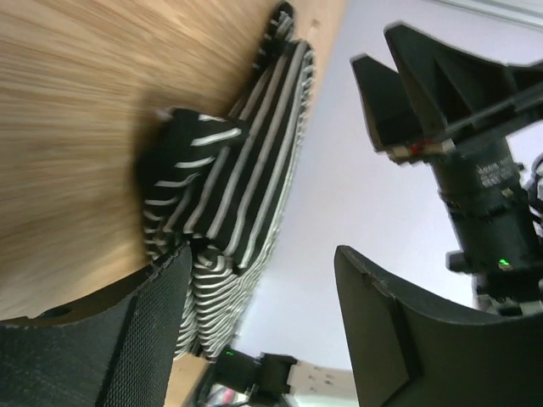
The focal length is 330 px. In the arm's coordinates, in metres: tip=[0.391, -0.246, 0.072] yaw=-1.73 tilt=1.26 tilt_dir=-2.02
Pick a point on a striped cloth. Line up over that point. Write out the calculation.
Striped cloth: at (215, 174)
Spot straight below the gripper: (245, 240)
Offset right in the picture ~ 0.023 m, after correcting for the viewing angle (in raw pixels, the point is left of the landing spot)
Offset up in the picture ~ 0.009 m
Picture right, in the arm's axes = (cos(yaw), sin(yaw)) = (cos(-1.73), sin(-1.73)) = (-0.159, -0.987)
Picture up, in the arm's axes = (-sin(yaw), cos(yaw)) = (0.987, -0.159)
Move = offset right * picture right + offset up * picture up = 0.023 * (-0.159, -0.987) + 0.009 * (0.987, -0.159) = (0.005, -0.024) m
Goal = tip + move = (0.391, -0.246) + (0.005, -0.024) = (0.396, -0.270) m
Distance to move = sqrt(0.005**2 + (-0.024)**2) = 0.025 m
Lined up to begin with (within 0.02 m)? 0.025 >= 0.02, so no
